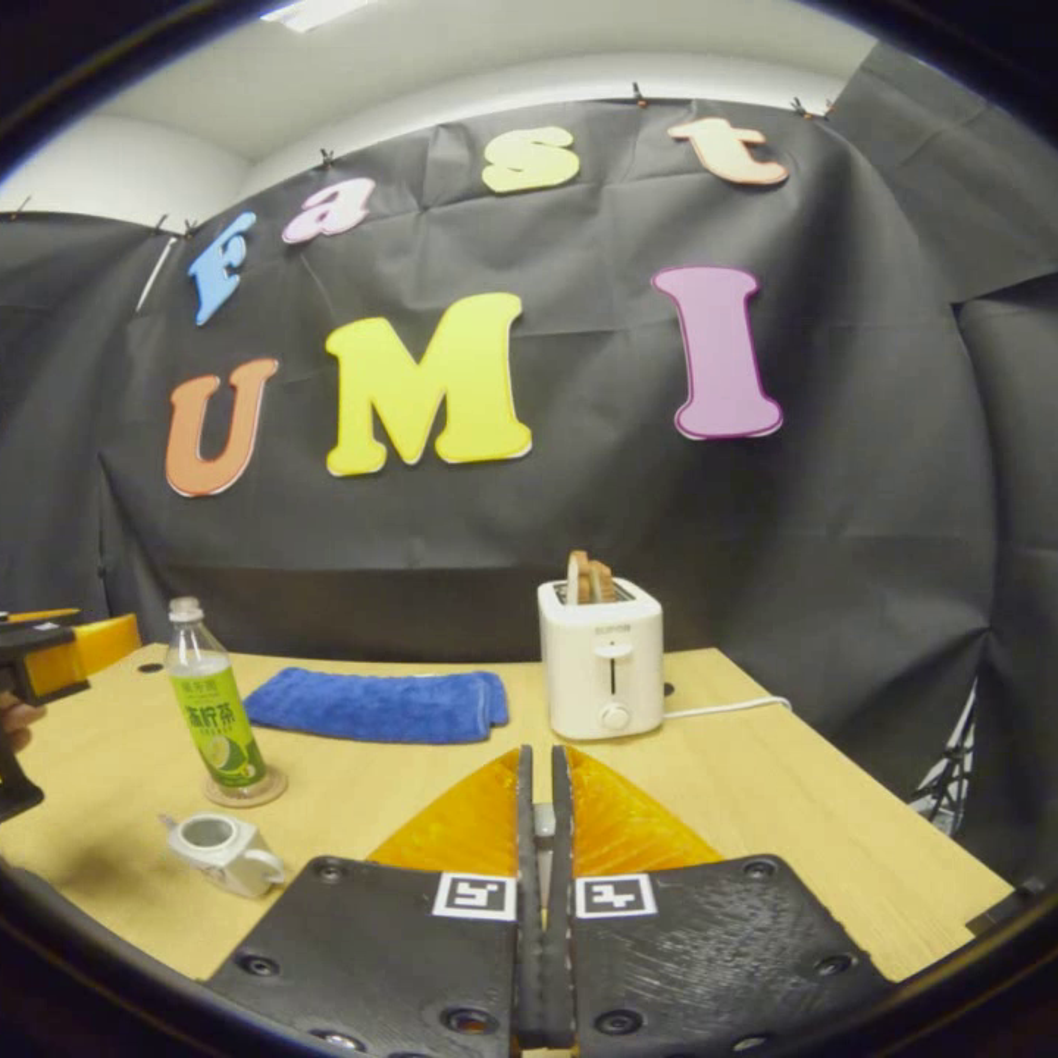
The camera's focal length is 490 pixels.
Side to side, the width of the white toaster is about 11.2 cm.
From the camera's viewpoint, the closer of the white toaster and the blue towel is the white toaster.
